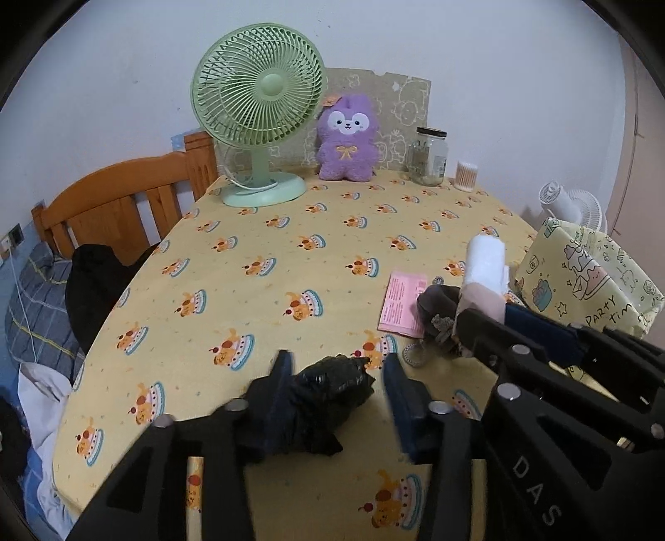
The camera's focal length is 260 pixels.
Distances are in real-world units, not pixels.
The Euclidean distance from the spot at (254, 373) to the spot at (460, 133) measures 29.5 inches.
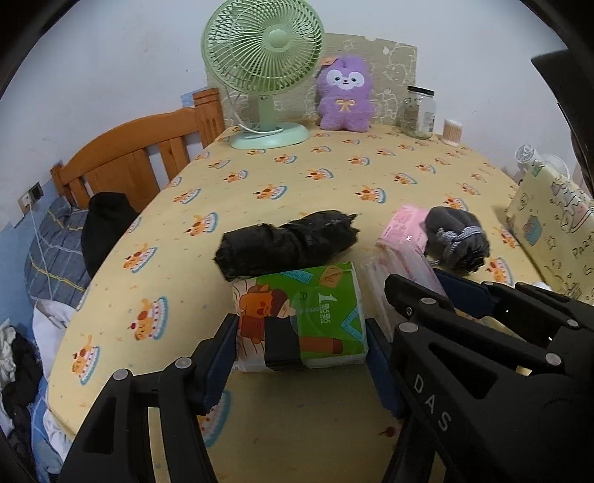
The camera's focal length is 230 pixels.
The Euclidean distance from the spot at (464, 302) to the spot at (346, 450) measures 4.1 inches.
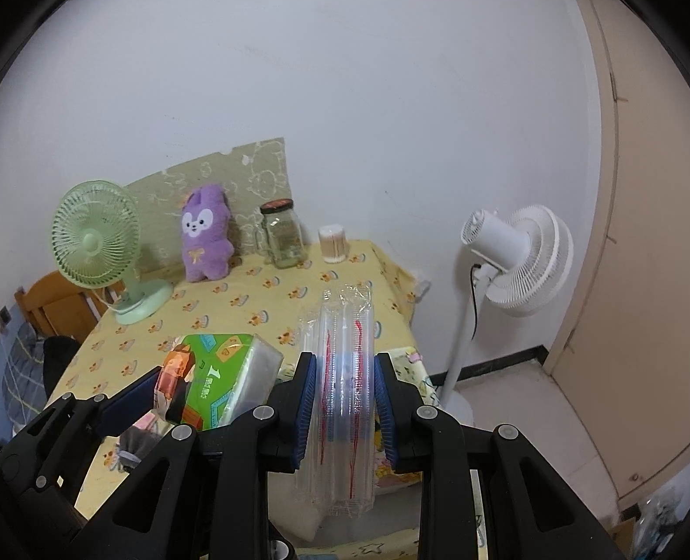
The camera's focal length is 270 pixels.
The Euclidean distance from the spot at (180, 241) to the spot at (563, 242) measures 37.0 inches.
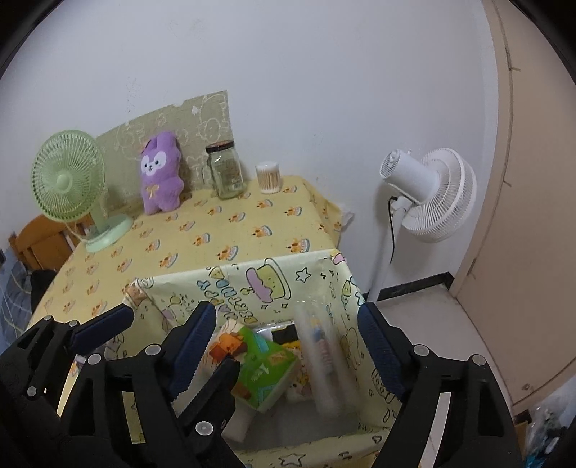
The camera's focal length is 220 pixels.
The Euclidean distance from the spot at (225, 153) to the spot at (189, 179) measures 7.8 inches.
